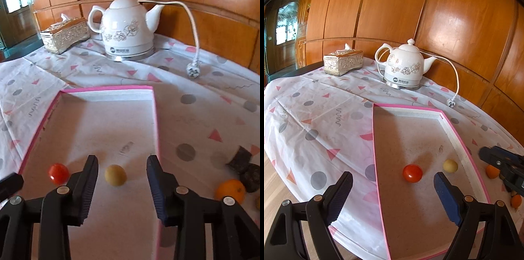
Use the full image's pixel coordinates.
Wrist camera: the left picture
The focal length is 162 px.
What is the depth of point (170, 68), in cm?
37.0
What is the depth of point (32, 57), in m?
0.574
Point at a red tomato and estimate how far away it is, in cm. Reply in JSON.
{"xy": [58, 173], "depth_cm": 18.5}
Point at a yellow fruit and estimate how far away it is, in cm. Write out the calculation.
Pixel: (115, 175)
Edge pixels: (104, 175), (126, 175)
Apparent size = 126 - 104 = 22 px
Actual size ≈ 2.6 cm
Distance from the camera = focal length × actual size / apparent size = 162 × 2.6 / 22 = 19.1 cm
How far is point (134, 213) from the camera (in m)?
0.163
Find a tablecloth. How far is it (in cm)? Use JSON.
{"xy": [204, 101], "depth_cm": 27.7}
